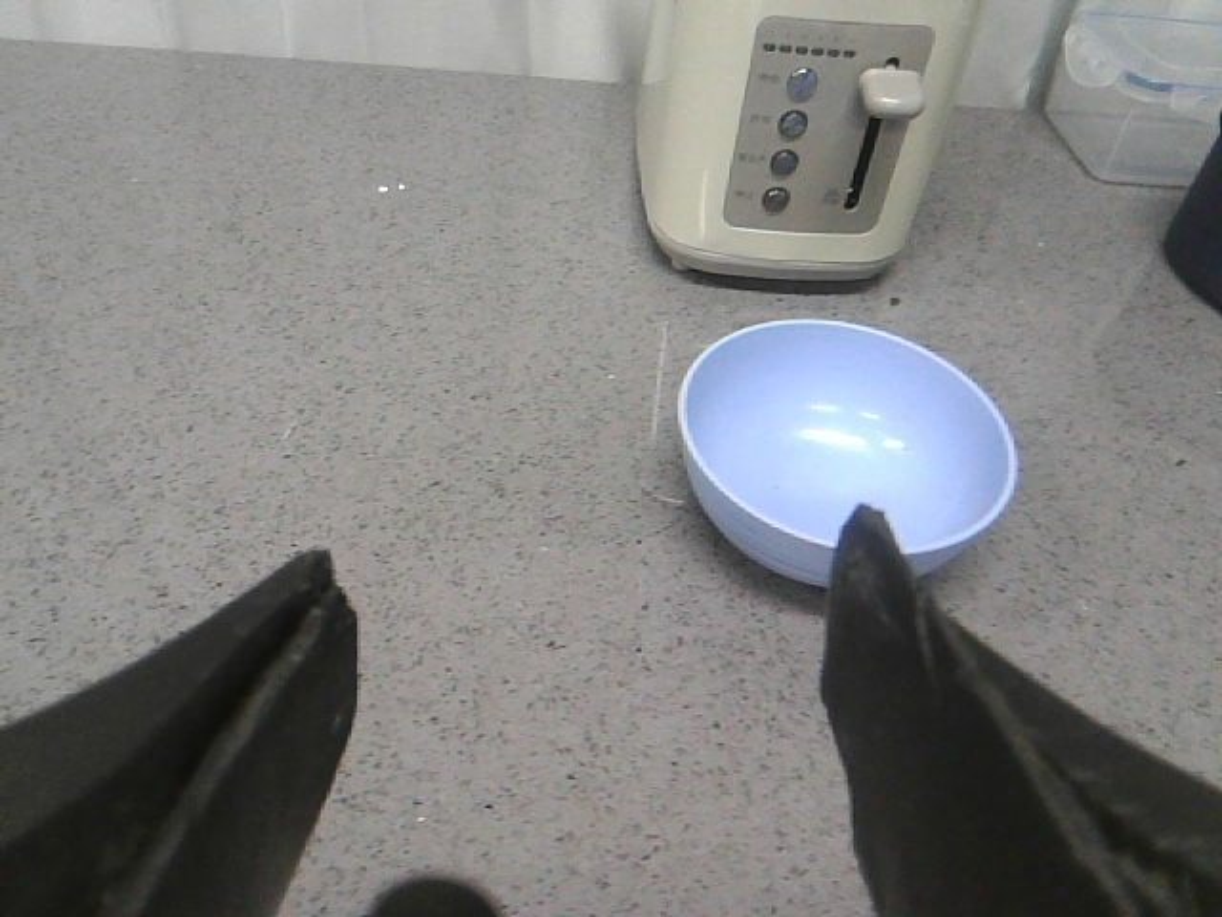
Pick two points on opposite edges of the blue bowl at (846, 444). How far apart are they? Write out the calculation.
Real size ~ 13.2 cm
Opposite edges: (686, 467), (1008, 429)
Size in the image = sqrt((1008 - 686)**2 + (467 - 429)**2) = 324 px
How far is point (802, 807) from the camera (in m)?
0.315
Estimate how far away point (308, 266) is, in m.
0.519
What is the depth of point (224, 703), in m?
0.080
